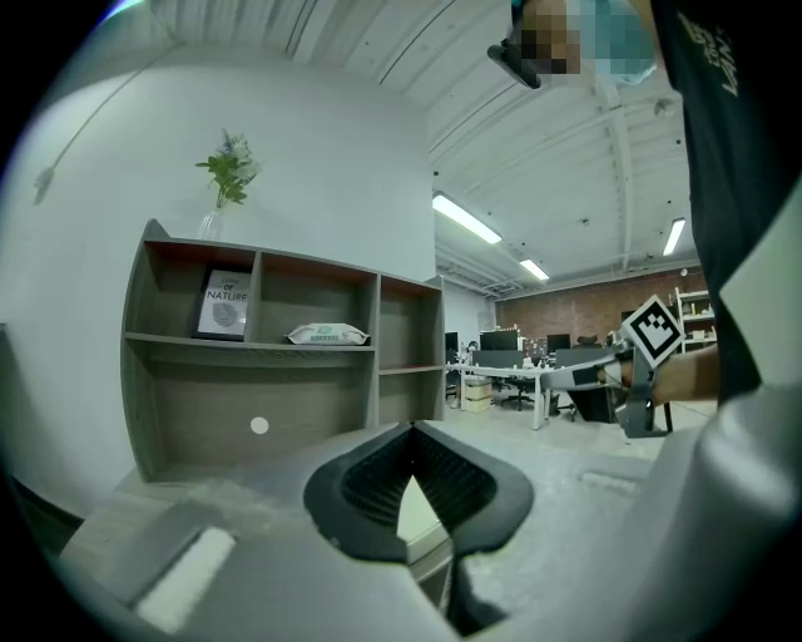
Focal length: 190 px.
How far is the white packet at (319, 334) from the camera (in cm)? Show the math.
Physical span ≈ 19.9 cm
Edge pixels: (288, 334), (366, 334)
Span in pixels = 366 − 288 = 78 px
Distance = focal length × physical span ÷ span in pixels = 190 × 19.9 ÷ 78 = 48.5 cm
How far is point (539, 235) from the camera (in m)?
2.70
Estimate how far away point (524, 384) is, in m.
3.04
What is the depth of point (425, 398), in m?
0.70
